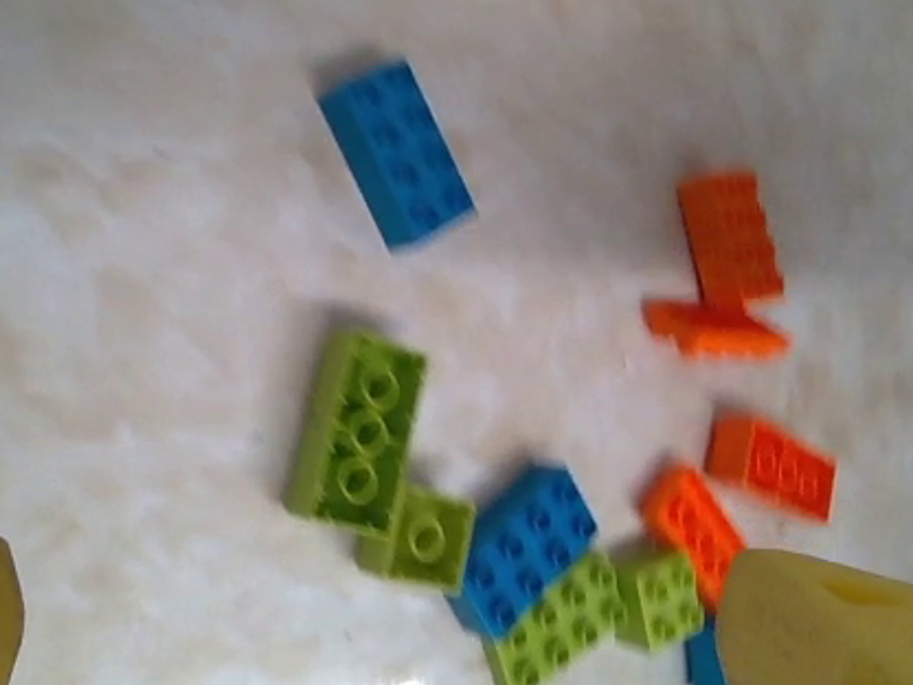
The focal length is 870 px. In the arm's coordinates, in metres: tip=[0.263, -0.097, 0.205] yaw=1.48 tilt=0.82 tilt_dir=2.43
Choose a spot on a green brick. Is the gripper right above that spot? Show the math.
Green brick: at (358, 424)
Where the gripper would land: (29, 486)
Offset right in the image: about 0.102 m
Offset up in the image: about 0.018 m
Image right, in the arm's axes = (cos(yaw), sin(yaw)) = (cos(1.48), sin(1.48)) = (0.091, 0.996)
Image up, in the arm's axes = (-sin(yaw), cos(yaw)) = (-0.996, 0.091)
Move = offset right * image right + offset up * image up = 0.102 * (0.091, 0.996) + 0.018 * (-0.996, 0.091) = (-0.009, 0.103) m
New position = tip + move = (0.263, -0.097) + (-0.009, 0.103) = (0.254, 0.006) m
Distance to move = sqrt((-0.009)^2 + 0.103^2) = 0.103 m
Lined up (within 0.02 m)? 0.103 >= 0.02, so no
